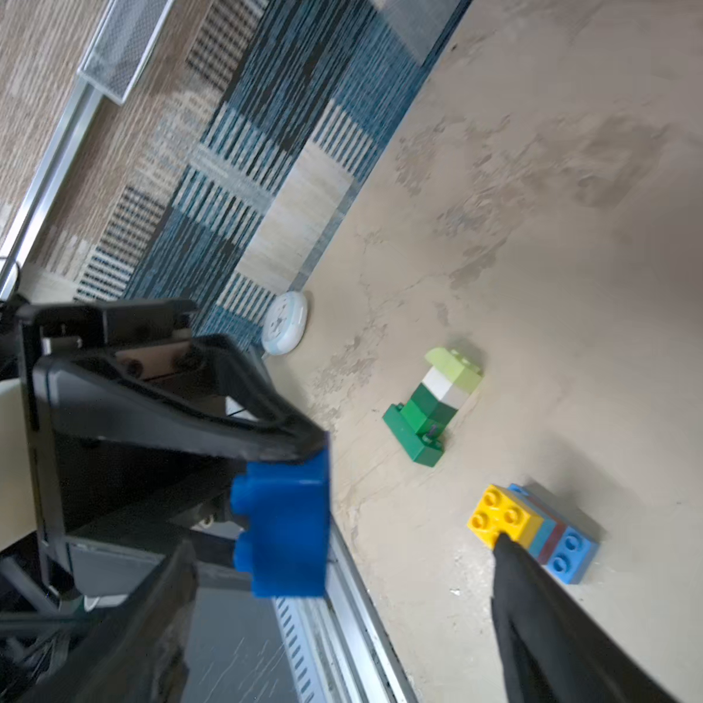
How far across, left or right, is the yellow plastic brick at (501, 514) from the jaws?
A: right 4 in B: left 4 in
A
Along the gripper's forward direction, how far do the fingertips have left to the small blue brick at (575, 550)?
A: 8 in B: 3 in C: 13 in D: 5 in
D
Give me the range from the camera to the yellow plastic brick at (501, 514).
A: 16 in B: 10 in C: 26 in
B
Does the small blue brick at (575, 550) sit on the left-hand side of the gripper in this picture?
A: No B: Yes
A
